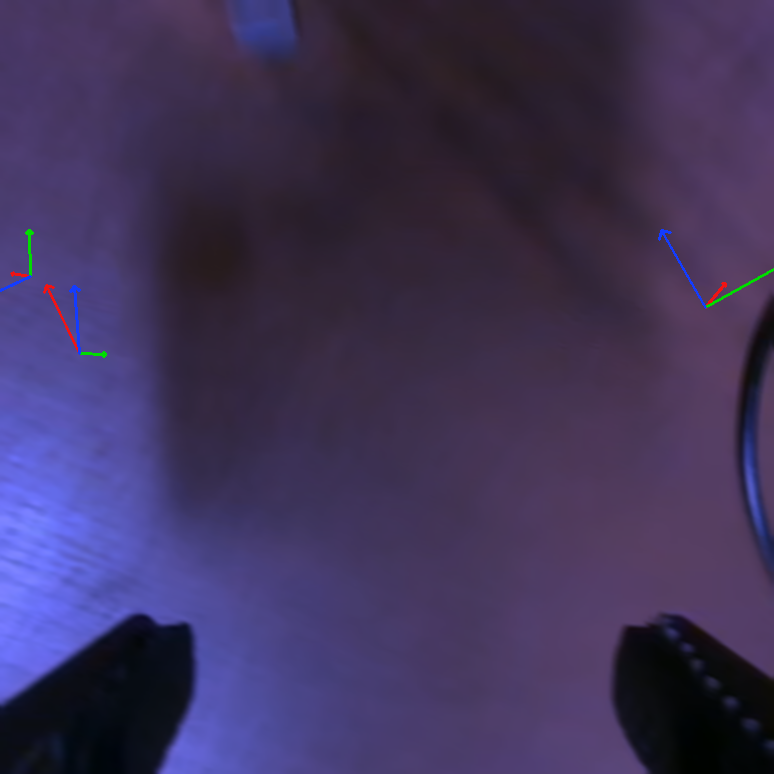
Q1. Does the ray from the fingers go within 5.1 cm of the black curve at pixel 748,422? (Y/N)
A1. N.

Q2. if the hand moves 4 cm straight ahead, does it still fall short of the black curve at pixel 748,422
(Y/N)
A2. Y.

